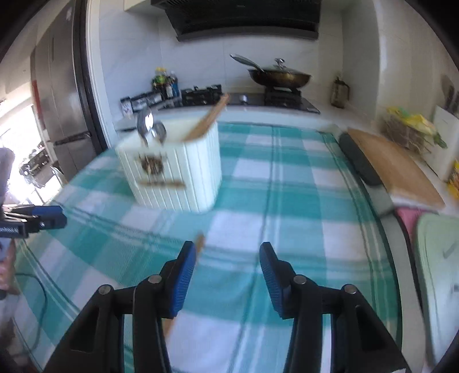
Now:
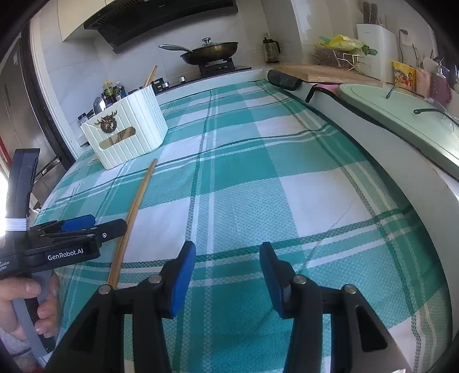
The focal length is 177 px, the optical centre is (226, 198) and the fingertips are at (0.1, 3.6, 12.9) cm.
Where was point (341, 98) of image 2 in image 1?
[412, 246]
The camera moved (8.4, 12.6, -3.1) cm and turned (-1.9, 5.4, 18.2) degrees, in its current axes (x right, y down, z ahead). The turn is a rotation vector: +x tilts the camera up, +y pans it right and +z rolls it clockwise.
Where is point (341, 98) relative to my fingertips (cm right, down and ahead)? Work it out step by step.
Same point in image 1: (412, 246)
Lens distortion: too large to triangulate
Estimated depth ≈ 17.0 cm
Right of the camera ≈ 15.3 cm
Down from the camera ≈ -13.3 cm
Offset = (right, down, depth) − fingertips = (15.3, -13.3, 17.0) − (0.1, 3.6, 12.9) = (15.2, -16.9, 4.1) cm
Between the fingers? no
